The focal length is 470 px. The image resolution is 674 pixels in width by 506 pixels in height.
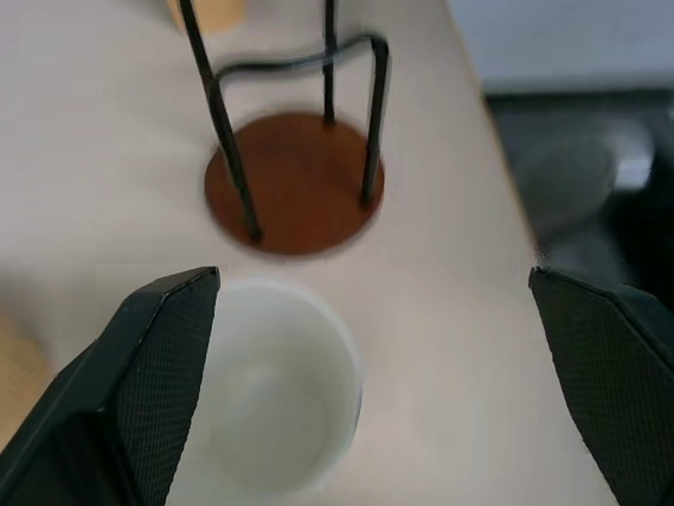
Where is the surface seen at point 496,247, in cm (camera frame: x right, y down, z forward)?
(8.9, -0.3, 26.2)

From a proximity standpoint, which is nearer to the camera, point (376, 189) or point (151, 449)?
point (151, 449)

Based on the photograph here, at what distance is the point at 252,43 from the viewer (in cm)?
32.5

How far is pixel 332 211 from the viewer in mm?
261

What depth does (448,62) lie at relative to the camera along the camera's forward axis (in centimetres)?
32.1

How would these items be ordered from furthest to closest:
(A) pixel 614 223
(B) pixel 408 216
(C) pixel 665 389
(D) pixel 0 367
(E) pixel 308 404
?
(A) pixel 614 223 → (B) pixel 408 216 → (E) pixel 308 404 → (D) pixel 0 367 → (C) pixel 665 389

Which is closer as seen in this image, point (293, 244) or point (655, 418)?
point (655, 418)

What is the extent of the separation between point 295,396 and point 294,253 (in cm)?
7.4

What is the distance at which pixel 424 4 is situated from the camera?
13.60 inches

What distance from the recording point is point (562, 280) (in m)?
0.093

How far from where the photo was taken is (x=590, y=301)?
0.082 meters

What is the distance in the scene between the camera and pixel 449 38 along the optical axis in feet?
1.087

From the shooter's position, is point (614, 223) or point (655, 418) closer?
point (655, 418)

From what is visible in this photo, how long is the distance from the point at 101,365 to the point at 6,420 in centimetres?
16.8

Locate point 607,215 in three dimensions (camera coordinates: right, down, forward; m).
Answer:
(0.232, -0.033, 0.405)

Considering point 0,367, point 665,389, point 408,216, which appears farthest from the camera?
point 408,216

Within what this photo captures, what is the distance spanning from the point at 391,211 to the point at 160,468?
0.703ft

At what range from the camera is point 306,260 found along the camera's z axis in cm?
25.5

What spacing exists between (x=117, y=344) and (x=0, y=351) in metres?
0.141

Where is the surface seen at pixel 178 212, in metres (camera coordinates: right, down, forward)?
(-0.092, -0.023, 0.267)

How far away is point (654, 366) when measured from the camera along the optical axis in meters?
0.067

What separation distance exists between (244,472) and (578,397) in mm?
166

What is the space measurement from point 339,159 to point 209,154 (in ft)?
0.264
